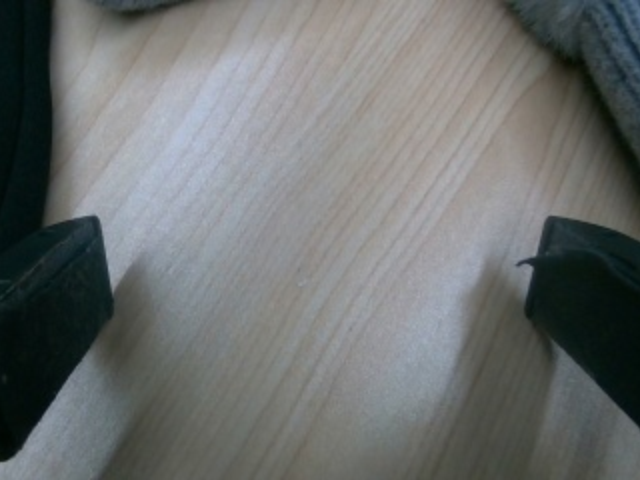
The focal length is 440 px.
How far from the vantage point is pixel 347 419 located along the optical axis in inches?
3.57

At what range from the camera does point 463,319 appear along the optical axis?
0.099m

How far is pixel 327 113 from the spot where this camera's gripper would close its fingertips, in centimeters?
3.5

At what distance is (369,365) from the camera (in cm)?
9.4

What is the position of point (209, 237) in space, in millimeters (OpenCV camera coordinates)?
(-26, -1, 101)

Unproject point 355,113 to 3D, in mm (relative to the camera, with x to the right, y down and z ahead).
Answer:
(9, -33, 114)

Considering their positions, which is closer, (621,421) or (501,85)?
(621,421)

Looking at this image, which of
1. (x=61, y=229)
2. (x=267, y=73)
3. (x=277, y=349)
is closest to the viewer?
(x=61, y=229)

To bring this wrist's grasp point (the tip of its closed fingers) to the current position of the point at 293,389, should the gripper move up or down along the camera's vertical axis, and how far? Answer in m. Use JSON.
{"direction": "down", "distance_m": 0.030}

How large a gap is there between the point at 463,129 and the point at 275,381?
78 millimetres

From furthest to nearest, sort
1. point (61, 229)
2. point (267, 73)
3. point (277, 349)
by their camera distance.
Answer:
1. point (267, 73)
2. point (277, 349)
3. point (61, 229)

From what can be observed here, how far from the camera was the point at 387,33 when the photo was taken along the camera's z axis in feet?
0.404

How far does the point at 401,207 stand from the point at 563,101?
0.181 ft

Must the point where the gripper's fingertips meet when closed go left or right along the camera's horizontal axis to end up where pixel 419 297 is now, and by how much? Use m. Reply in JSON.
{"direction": "right", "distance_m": 0.021}

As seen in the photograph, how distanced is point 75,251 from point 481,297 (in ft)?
0.277

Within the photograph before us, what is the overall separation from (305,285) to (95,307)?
1.72 inches

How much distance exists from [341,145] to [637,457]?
0.092 metres

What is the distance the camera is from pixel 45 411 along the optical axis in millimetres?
62

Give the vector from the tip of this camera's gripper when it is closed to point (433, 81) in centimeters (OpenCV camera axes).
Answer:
(2.9, -4.5, 0.7)

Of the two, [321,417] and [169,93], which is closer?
[321,417]

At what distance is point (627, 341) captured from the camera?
2.71 inches

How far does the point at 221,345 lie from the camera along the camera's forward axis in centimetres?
9.3

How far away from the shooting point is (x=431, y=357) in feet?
0.315

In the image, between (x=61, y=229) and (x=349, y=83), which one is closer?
(x=61, y=229)

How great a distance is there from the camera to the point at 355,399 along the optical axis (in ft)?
0.302

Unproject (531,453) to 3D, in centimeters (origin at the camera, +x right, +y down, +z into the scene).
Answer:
(4.3, 4.4, 9.2)

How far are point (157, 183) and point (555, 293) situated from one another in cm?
8.9
